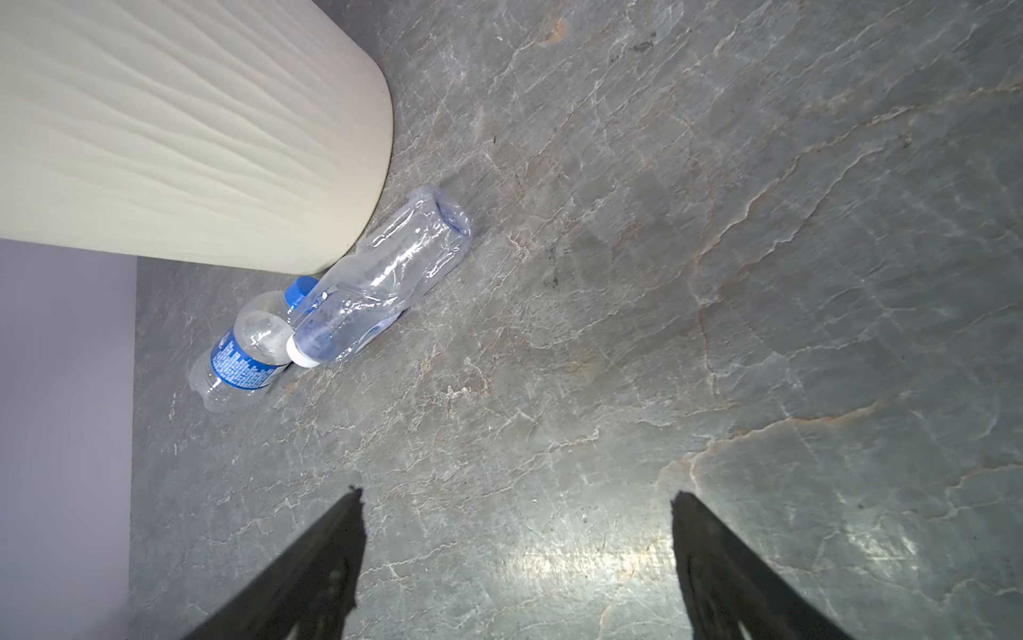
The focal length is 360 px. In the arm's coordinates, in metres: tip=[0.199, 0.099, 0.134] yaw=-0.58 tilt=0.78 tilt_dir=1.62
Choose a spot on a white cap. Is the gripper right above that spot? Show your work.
White cap: pixel (301, 357)
Spot straight below the gripper: (626, 433)
Offset right in the picture ≈ -0.249 m
Offset up in the picture ≈ 0.042 m
Picture right, in the arm's axes = (cos(yaw), sin(yaw)) = (cos(-0.58), sin(-0.58)) = (0.836, -0.548)
Picture up, in the arm's axes = (-sin(yaw), cos(yaw)) = (0.548, 0.836)
Move = offset right * picture right + offset up * picture up = -0.249 * (0.836, -0.548) + 0.042 * (0.548, 0.836) = (-0.185, 0.172) m
New position = tip + move = (0.199, 0.099) + (-0.185, 0.172) = (0.014, 0.271) m
Distance to move = sqrt((-0.185)^2 + 0.172^2) = 0.253 m
Lined up (within 0.02 m)? 0.253 >= 0.02, so no
